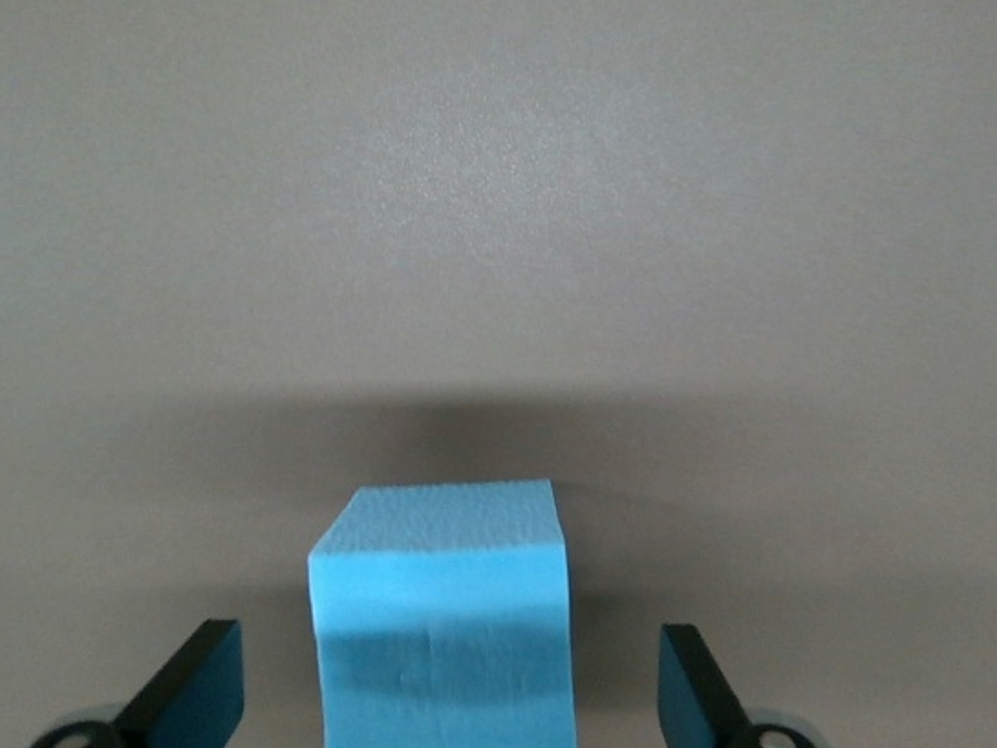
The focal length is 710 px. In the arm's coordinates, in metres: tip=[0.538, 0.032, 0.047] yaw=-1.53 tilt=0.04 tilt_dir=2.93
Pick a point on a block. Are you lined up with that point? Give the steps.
Block: at (441, 637)
Spot straight below the gripper: (453, 637)
Offset right in the picture ≈ -0.001 m
Offset up in the picture ≈ 0.010 m
Picture right, in the arm's axes = (cos(yaw), sin(yaw)) = (cos(-1.53), sin(-1.53)) = (0.041, -0.999)
Picture up, in the arm's axes = (-sin(yaw), cos(yaw)) = (0.999, 0.041)
Move = offset right × picture right + offset up × picture up = -0.001 × (0.041, -0.999) + 0.010 × (0.999, 0.041) = (0.010, 0.001) m
Goal = tip + move = (0.538, 0.032) + (0.010, 0.001) = (0.548, 0.033) m
Distance to move = √(0.010² + 0.001²) = 0.010 m
Lined up (within 0.02 m)? 0.010 < 0.02, so yes
